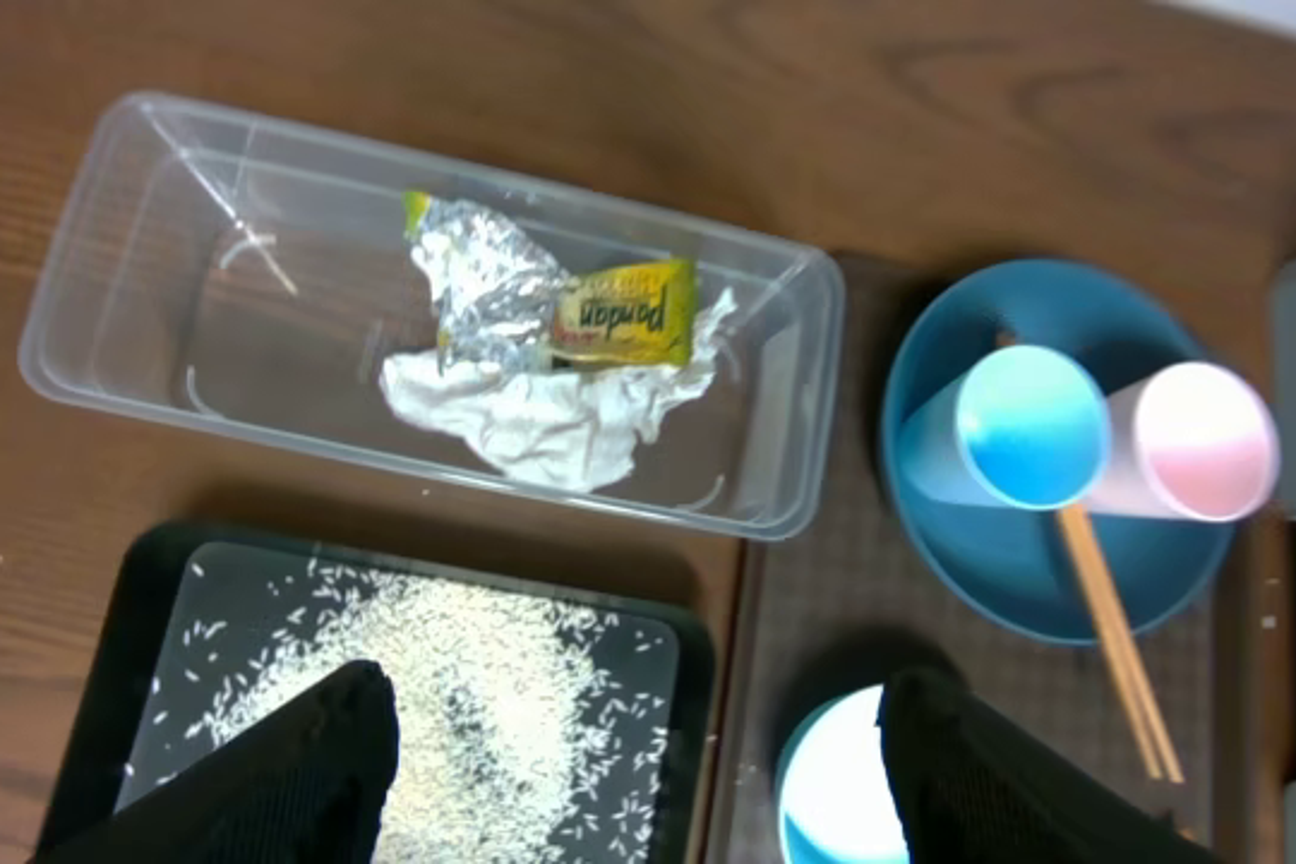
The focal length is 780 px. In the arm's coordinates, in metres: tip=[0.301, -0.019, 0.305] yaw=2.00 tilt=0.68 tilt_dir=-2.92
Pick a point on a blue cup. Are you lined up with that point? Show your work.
Blue cup: at (1006, 435)
Spot straight below the gripper: (530, 622)
Offset right in the image ≈ 0.235 m
Offset up in the image ≈ 0.096 m
Image right, in the arm's axes = (cos(yaw), sin(yaw)) = (cos(2.00), sin(2.00)) = (-0.416, 0.909)
Image up, in the arm's axes = (-sin(yaw), cos(yaw)) = (-0.909, -0.416)
Move = offset right * image right + offset up * image up = 0.235 * (-0.416, 0.909) + 0.096 * (-0.909, -0.416) = (-0.185, 0.174) m
Target = tip + move = (0.301, -0.019) + (-0.185, 0.174) = (0.116, 0.155) m
Length of the move = sqrt((-0.185)^2 + 0.174^2) = 0.254 m
Lined up (within 0.02 m)? 0.254 >= 0.02, so no
